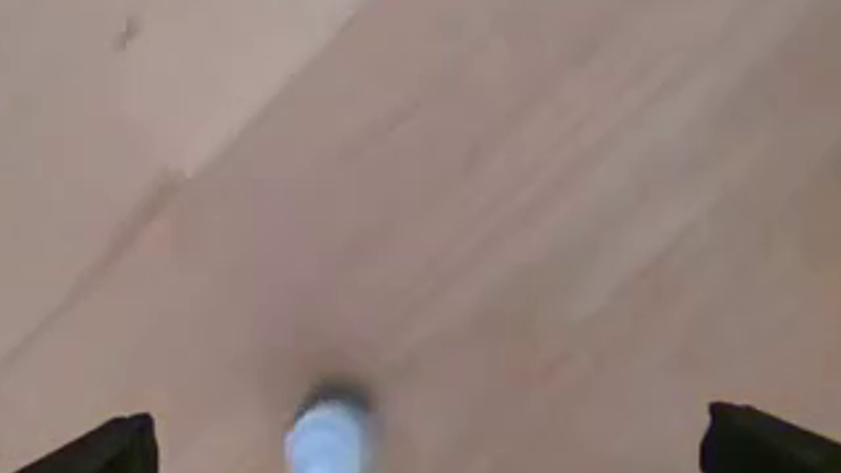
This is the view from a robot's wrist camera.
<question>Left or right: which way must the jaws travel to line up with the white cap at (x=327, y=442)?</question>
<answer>left</answer>
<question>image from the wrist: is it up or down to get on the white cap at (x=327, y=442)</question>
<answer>down</answer>
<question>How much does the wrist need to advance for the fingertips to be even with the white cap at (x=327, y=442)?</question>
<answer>2.8 in</answer>
